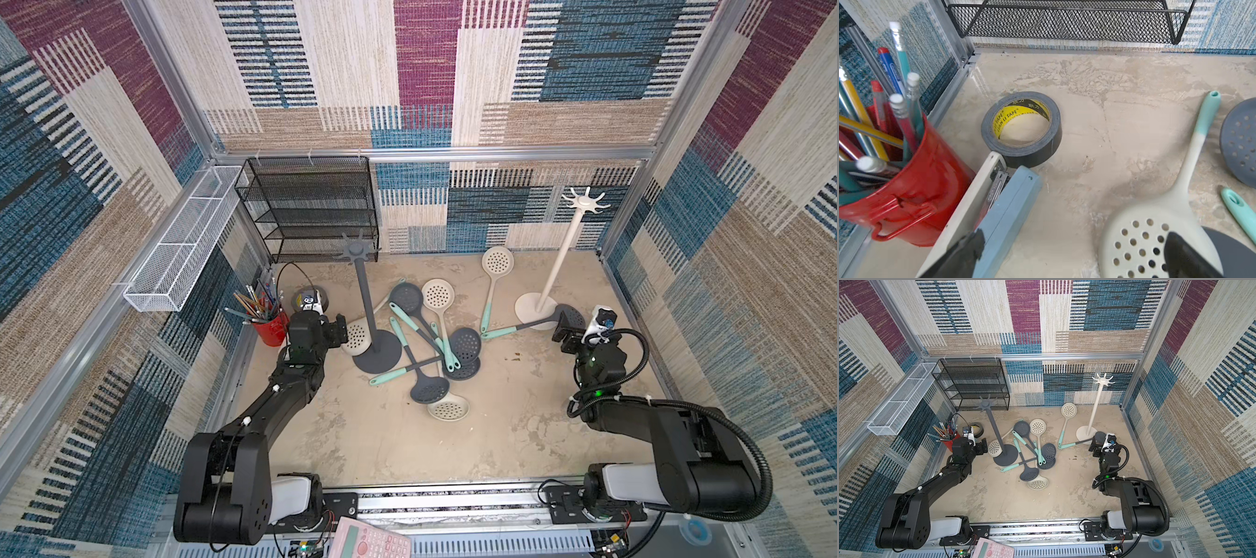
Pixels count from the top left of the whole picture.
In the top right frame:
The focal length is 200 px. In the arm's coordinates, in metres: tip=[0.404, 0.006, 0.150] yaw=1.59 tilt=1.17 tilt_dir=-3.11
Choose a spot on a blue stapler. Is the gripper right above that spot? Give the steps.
Blue stapler: at (995, 200)
Where the gripper would land: (1076, 275)
Gap right in the picture ~ -0.082 m
Gap up in the picture ~ 0.058 m
Picture right, in the arm's axes = (cos(yaw), sin(yaw)) = (cos(1.59), sin(1.59)) = (-0.019, 1.000)
Picture up, in the arm's axes = (-sin(yaw), cos(yaw)) = (-1.000, -0.019)
Move = gap right * picture right + gap up * picture up = -0.082 * (-0.019, 1.000) + 0.058 * (-1.000, -0.019) = (-0.056, -0.083) m
Goal = tip + move = (0.404, 0.006) + (-0.056, -0.083) = (0.348, -0.077) m
Distance to move = sqrt((-0.056)**2 + (-0.083)**2) = 0.100 m
Lined up (within 0.02 m)? 0.100 >= 0.02, so no
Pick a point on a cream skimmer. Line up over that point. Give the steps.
Cream skimmer: at (1140, 251)
Where the gripper would land: (1076, 275)
Gap right in the picture ~ 0.056 m
Gap up in the picture ~ 0.013 m
Picture right, in the arm's axes = (cos(yaw), sin(yaw)) = (cos(1.59), sin(1.59)) = (-0.019, 1.000)
Picture up, in the arm's axes = (-sin(yaw), cos(yaw)) = (-1.000, -0.019)
Move = gap right * picture right + gap up * picture up = 0.056 * (-0.019, 1.000) + 0.013 * (-1.000, -0.019) = (-0.014, 0.056) m
Goal = tip + move = (0.404, 0.006) + (-0.014, 0.056) = (0.390, 0.062) m
Distance to move = sqrt((-0.014)**2 + 0.056**2) = 0.058 m
Lined up before moving (within 0.02 m)? 0.058 >= 0.02, so no
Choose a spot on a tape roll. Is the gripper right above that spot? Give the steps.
Tape roll: at (1022, 131)
Where the gripper would land: (1076, 275)
Gap right in the picture ~ -0.075 m
Gap up in the picture ~ 0.160 m
Picture right, in the arm's axes = (cos(yaw), sin(yaw)) = (cos(1.59), sin(1.59)) = (-0.019, 1.000)
Picture up, in the arm's axes = (-sin(yaw), cos(yaw)) = (-1.000, -0.019)
Move = gap right * picture right + gap up * picture up = -0.075 * (-0.019, 1.000) + 0.160 * (-1.000, -0.019) = (-0.159, -0.078) m
Goal = tip + move = (0.404, 0.006) + (-0.159, -0.078) = (0.245, -0.072) m
Distance to move = sqrt((-0.159)**2 + (-0.078)**2) = 0.177 m
Lined up (within 0.02 m)? 0.177 >= 0.02, so no
